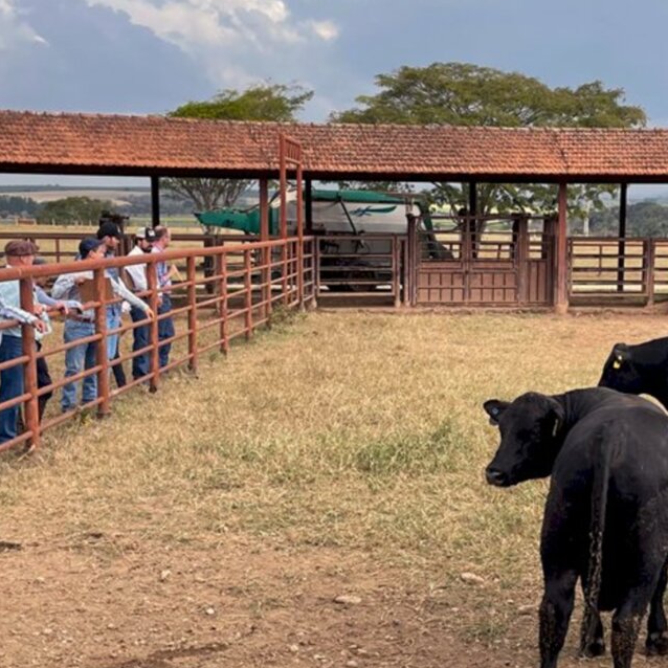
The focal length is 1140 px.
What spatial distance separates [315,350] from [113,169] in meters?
8.04

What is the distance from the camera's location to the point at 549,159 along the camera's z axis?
20.3 meters

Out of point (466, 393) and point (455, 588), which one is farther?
point (466, 393)

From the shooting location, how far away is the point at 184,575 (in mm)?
5199

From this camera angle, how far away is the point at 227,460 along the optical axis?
7.31 metres

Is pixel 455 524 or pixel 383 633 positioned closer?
pixel 383 633

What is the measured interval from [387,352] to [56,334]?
500 cm

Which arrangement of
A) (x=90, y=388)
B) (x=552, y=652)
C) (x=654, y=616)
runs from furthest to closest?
(x=90, y=388) → (x=654, y=616) → (x=552, y=652)

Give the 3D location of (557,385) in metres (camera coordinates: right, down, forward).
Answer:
(2.08, 0.48, 10.63)

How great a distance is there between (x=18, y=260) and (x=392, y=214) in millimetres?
16340

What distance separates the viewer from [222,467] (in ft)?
23.3

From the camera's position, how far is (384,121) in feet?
131

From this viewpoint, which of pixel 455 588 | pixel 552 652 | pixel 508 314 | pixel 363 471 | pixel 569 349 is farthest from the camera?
pixel 508 314

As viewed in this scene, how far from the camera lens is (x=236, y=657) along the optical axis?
13.9ft

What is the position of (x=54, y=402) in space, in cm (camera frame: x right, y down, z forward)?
(-233, 58, 959)

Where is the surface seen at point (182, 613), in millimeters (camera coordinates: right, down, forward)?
(-631, 1163, 4722)

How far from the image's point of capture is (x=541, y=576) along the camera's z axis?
17.1ft

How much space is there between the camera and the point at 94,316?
29.3 ft

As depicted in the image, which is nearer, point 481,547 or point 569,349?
point 481,547

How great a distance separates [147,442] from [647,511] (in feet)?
15.6

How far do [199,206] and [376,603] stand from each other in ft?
137

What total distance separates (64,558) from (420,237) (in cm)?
1534

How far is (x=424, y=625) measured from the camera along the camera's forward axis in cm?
458
